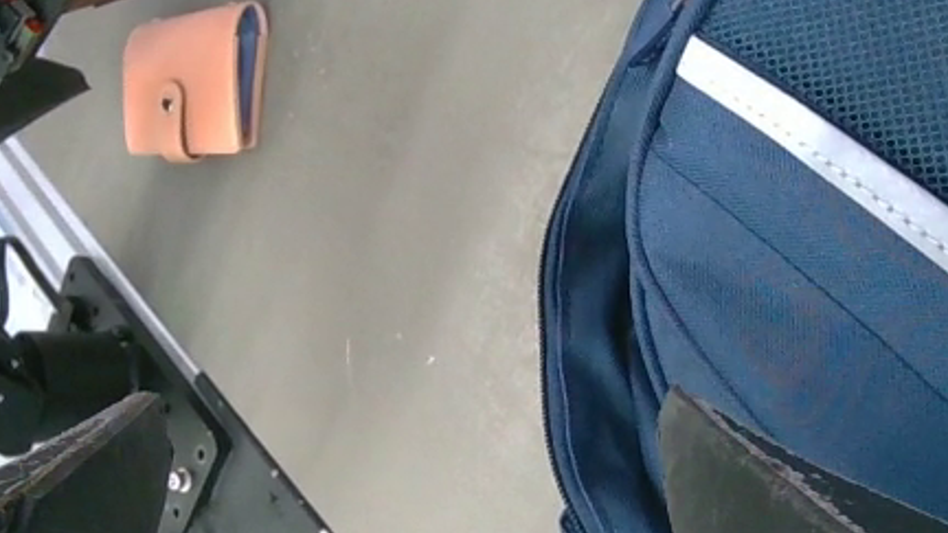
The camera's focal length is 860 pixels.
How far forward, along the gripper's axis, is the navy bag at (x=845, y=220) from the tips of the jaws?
42 mm
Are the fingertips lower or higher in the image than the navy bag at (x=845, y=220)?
lower
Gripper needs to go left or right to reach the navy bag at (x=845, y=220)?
right
